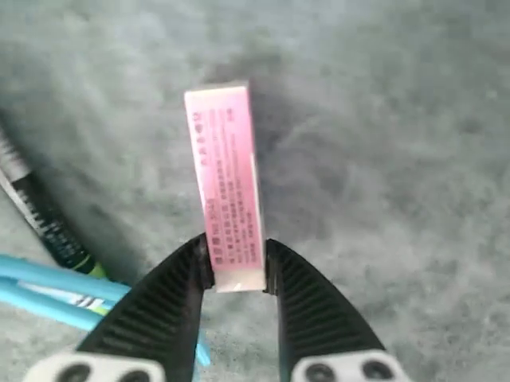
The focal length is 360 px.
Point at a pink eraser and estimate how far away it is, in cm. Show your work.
Location: (226, 175)
Edges: (199, 192), (258, 184)
Apparent span = √((258 − 199)² + (192 − 184)²) = 60 px
Physical span ≈ 1.8 cm
Depth = focal length × physical span ÷ apparent span = 360 × 1.8 ÷ 60 = 10.8 cm
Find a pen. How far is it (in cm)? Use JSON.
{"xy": [45, 219], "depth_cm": 13.6}
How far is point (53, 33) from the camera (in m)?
0.107
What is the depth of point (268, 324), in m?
0.158
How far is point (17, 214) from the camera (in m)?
0.136
